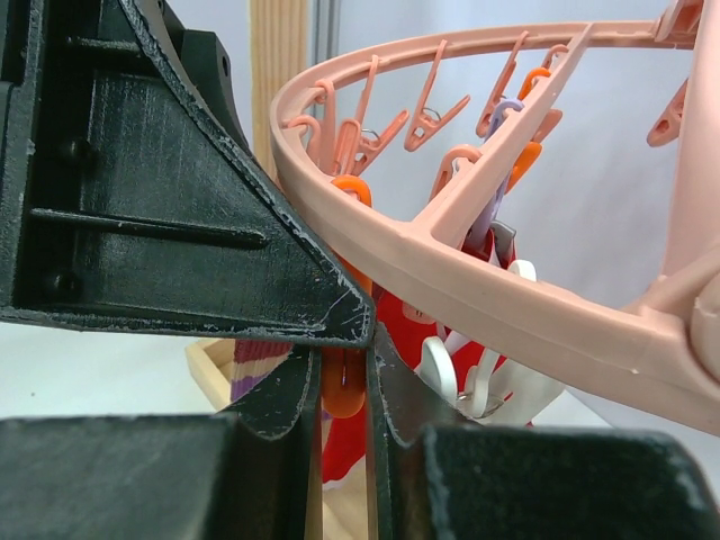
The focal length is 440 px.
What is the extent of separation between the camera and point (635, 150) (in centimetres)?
44.2

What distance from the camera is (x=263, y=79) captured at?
1.170 feet

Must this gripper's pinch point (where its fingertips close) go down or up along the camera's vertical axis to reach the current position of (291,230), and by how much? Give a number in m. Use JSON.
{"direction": "up", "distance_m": 0.031}

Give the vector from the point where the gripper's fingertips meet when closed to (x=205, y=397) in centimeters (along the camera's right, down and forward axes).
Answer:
(-17.6, 12.4, 36.0)

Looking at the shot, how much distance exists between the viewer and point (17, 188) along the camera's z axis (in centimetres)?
9.1

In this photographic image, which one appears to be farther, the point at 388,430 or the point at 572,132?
the point at 572,132

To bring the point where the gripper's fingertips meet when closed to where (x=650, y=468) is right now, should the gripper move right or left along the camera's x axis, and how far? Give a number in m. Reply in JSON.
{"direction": "right", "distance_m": 0.026}

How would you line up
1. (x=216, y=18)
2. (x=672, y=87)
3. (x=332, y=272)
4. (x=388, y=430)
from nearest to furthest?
(x=388, y=430)
(x=332, y=272)
(x=672, y=87)
(x=216, y=18)

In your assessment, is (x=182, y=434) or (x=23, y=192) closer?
(x=182, y=434)

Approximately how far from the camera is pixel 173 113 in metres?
0.10

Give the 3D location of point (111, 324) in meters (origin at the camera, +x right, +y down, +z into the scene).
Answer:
(-0.056, 0.011, 0.098)

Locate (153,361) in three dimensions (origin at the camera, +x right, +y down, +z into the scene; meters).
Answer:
(-0.254, 0.108, 0.539)

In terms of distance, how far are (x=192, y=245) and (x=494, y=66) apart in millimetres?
506

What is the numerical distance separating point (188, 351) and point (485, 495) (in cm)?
51.1

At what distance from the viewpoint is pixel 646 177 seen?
44.2 cm

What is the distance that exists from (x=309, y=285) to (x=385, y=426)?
0.04 meters

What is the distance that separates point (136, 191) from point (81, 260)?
0.067 ft

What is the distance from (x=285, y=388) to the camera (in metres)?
0.09

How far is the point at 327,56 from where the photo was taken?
27.87 inches

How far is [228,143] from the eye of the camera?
105mm

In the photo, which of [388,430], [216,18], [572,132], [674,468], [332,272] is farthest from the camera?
[216,18]

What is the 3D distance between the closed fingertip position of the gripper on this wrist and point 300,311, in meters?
0.04

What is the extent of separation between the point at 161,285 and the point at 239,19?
24.81 inches

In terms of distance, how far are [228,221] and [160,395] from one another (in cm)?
47.1

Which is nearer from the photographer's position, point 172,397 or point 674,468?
point 674,468

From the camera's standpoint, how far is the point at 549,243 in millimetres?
545

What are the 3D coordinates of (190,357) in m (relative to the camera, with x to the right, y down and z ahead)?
(-0.191, 0.094, 0.496)
